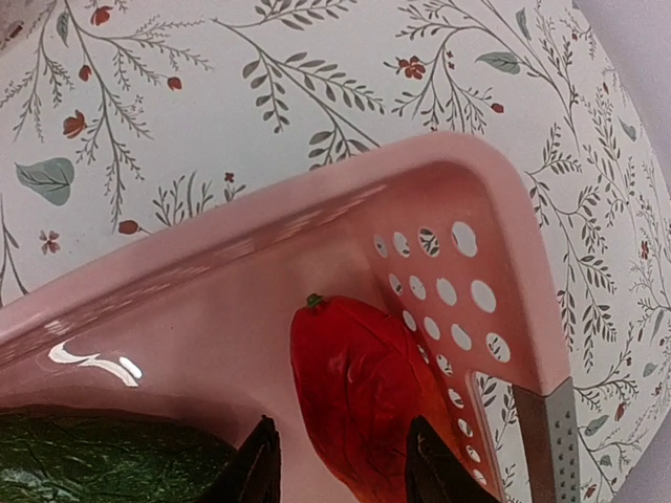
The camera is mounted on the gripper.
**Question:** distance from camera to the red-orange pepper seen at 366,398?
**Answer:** 10.0cm

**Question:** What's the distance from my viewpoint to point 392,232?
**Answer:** 11.0cm

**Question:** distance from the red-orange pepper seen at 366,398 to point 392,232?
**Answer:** 5.2cm

